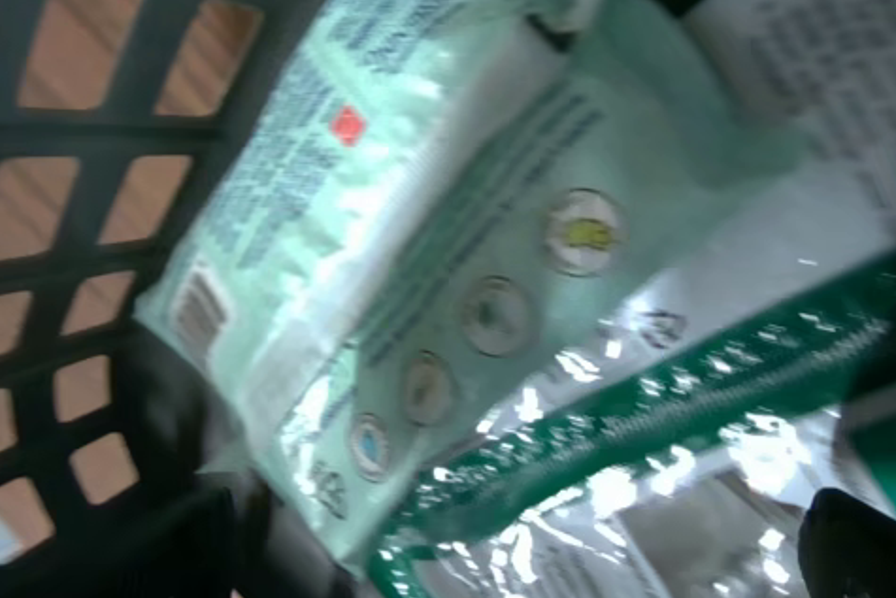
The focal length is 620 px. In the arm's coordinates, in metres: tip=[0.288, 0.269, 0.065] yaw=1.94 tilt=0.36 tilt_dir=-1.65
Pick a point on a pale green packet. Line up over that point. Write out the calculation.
Pale green packet: at (427, 59)
Going straight down, the gripper lands at: (559, 429)
Error right in the picture ≈ -0.020 m
Error up in the picture ≈ 0.069 m
Picture right, in the arm's axes = (cos(yaw), sin(yaw)) = (cos(1.94), sin(1.94)) = (-0.361, 0.933)
Picture up, in the arm's axes = (-sin(yaw), cos(yaw)) = (-0.933, -0.361)
Move = error right × picture right + error up × picture up = -0.020 × (-0.361, 0.933) + 0.069 × (-0.933, -0.361) = (-0.057, -0.044) m
Target = tip + move = (0.288, 0.269) + (-0.057, -0.044) = (0.231, 0.225) m
Distance to move = √((-0.057)² + (-0.044)²) = 0.072 m
Lined up already (within 0.02 m)? 0.072 ≥ 0.02, so no
